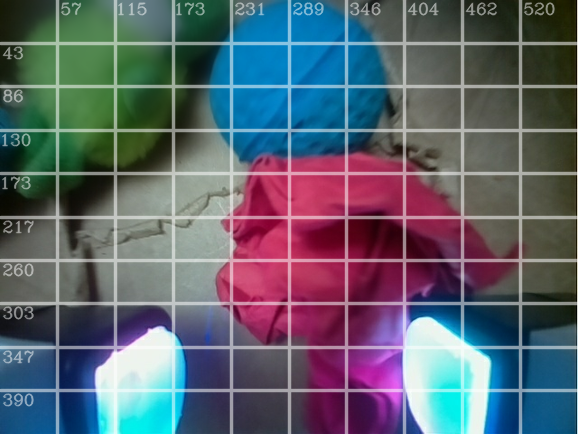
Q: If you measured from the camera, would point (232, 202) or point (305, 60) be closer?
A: point (305, 60)
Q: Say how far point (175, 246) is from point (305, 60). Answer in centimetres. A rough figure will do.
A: 6 cm
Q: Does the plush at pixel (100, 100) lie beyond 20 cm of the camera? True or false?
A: false
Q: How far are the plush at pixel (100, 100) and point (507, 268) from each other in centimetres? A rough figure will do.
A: 11 cm
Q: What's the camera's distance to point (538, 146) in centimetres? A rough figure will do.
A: 8 cm
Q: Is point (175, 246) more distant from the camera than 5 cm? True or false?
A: true
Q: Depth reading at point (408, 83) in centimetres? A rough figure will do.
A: 8 cm
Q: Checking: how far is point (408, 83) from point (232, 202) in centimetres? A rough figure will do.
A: 6 cm
